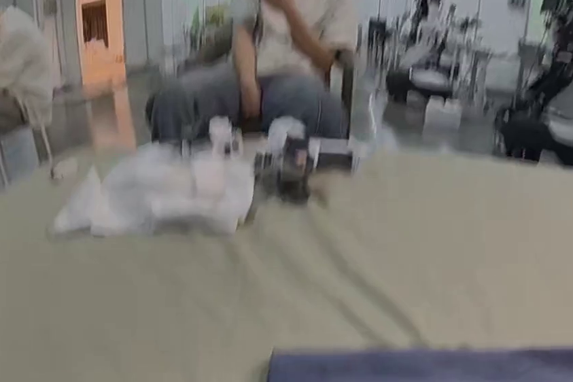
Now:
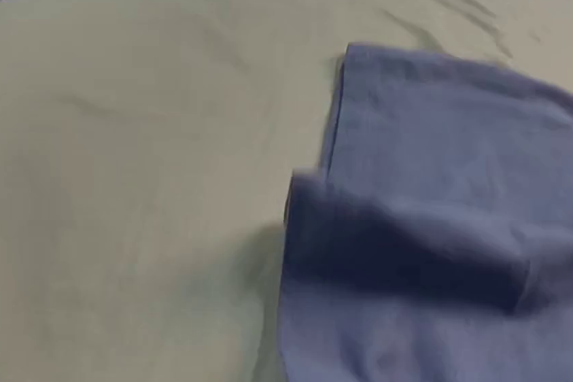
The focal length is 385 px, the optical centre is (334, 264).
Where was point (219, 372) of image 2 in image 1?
out of view
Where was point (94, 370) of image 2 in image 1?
out of view
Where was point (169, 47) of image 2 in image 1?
out of view
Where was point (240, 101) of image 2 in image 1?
out of view
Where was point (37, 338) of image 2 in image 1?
out of view
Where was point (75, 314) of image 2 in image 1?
out of view
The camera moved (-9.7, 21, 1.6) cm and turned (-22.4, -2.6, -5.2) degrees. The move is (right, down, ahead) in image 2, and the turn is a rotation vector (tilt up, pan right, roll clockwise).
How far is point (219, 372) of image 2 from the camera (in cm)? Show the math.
Same point in image 1: out of view, so can't triangulate
Depth ≈ 13.6 cm
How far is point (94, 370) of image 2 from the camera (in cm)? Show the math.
Same point in image 1: out of view, so can't triangulate
Depth ≈ 13.1 cm
